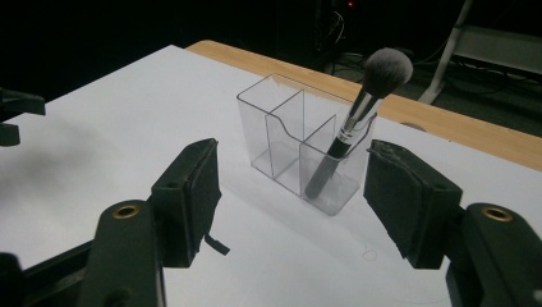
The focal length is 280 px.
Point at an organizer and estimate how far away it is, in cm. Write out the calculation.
Location: (290, 111)
Edges: (274, 179), (328, 94)
Size in the image = √((328 - 274)² + (179 - 94)²) = 101 px
Actual size ≈ 11.3 cm
Depth = focal length × actual size / size in the image = 280 × 11.3 / 101 = 31.3 cm
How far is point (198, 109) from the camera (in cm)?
45.5
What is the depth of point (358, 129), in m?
0.249
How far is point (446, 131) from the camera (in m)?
0.400
